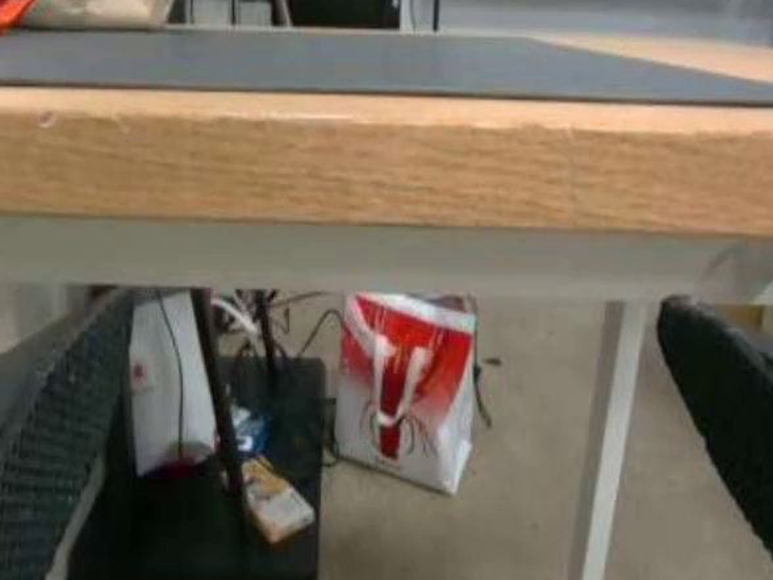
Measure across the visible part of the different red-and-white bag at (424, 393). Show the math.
True span ≈ 30.7 cm
Edge pixels: (337, 387), (474, 398)
Span in the image = √((474 - 337)² + (398 - 387)²) = 137 px
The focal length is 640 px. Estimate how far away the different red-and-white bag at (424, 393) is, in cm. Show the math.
Depth = focal length × true span / span in the image = 640 × 30.7 / 137 = 143.4 cm
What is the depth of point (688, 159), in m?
0.151
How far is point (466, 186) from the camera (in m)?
0.155
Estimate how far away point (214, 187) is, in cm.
15.8
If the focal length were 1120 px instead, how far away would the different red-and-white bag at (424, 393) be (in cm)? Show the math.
Depth = focal length × true span / span in the image = 1120 × 30.7 / 137 = 251.0 cm
